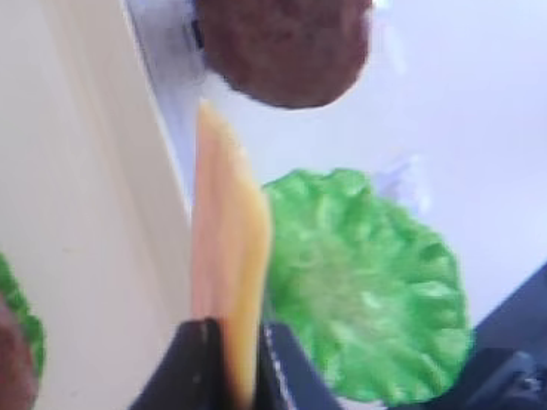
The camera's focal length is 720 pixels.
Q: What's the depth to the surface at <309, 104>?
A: 11 inches
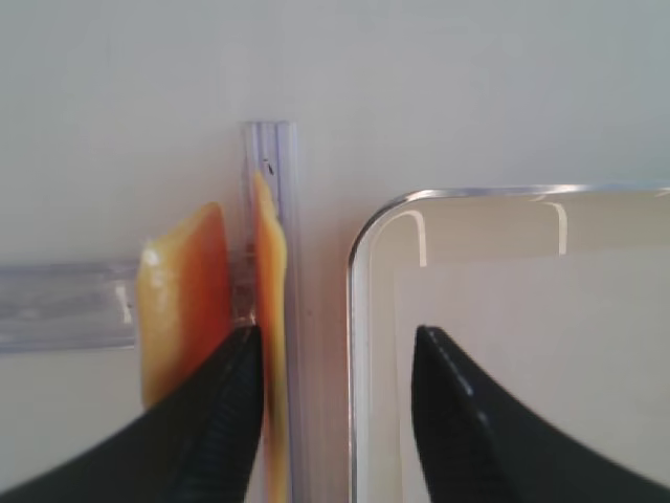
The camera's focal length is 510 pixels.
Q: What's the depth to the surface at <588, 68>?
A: 8 inches
